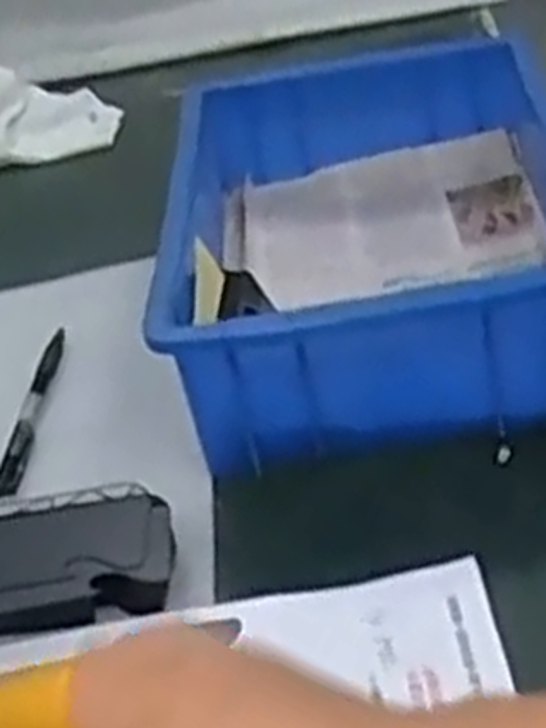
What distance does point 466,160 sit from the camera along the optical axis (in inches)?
29.93

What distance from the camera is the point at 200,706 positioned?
0.321m

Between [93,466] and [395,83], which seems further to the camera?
[395,83]

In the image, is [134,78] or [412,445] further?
[134,78]

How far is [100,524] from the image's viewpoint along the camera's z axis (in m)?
0.537

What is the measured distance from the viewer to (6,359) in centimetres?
68.5

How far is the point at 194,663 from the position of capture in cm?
33.7

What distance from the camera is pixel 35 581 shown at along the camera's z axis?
0.519m

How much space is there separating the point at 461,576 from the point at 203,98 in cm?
35.3

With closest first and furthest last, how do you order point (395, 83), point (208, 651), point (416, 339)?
point (208, 651), point (416, 339), point (395, 83)

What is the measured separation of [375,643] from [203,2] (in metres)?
0.803

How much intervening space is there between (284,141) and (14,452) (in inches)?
10.62

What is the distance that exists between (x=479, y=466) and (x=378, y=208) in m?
0.235

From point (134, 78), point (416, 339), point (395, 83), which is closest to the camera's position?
point (416, 339)

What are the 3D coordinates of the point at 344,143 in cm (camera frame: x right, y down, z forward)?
(4.3, -13.5, 77.9)

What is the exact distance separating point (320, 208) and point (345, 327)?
241 mm

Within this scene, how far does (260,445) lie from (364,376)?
57 millimetres

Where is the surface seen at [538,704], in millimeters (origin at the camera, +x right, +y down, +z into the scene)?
(69, 88, 336)

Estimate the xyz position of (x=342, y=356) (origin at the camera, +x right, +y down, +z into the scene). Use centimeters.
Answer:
(2.9, -0.3, 54.1)

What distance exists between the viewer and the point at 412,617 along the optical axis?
48.6 centimetres

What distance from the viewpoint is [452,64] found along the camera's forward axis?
2.463 ft

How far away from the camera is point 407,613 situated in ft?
1.602

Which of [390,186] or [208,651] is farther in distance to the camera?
[390,186]
